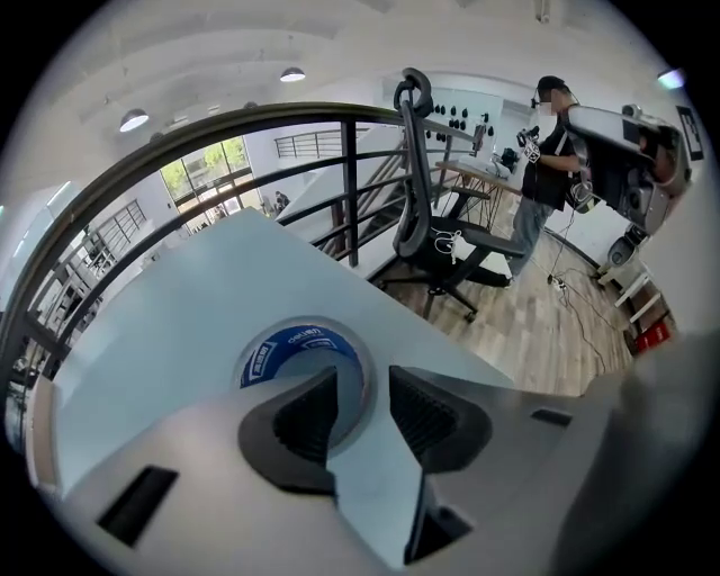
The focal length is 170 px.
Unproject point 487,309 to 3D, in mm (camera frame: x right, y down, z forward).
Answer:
(957, 170, 1092)

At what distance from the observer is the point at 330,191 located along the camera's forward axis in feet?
7.541

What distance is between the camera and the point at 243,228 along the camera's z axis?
0.311m

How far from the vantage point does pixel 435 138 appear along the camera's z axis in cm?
359.8

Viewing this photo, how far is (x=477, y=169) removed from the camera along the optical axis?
96.6cm

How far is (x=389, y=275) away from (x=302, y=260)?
42.41 inches

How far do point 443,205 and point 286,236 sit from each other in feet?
7.578

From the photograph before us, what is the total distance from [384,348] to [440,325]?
3.468 feet

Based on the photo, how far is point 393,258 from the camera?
4.016ft

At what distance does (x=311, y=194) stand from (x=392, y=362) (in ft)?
8.278

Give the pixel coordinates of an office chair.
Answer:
[433, 226]

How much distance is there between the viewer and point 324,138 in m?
3.905

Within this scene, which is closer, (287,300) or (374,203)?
(287,300)

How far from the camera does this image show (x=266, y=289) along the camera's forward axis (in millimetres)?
199

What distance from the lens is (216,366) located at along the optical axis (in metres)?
0.130

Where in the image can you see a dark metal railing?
[226,141]

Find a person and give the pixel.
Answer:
(546, 159)

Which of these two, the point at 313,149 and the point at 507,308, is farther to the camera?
the point at 313,149

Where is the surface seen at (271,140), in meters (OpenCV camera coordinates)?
(-3.352, -5.611, 4.796)

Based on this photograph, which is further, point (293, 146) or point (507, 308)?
point (293, 146)
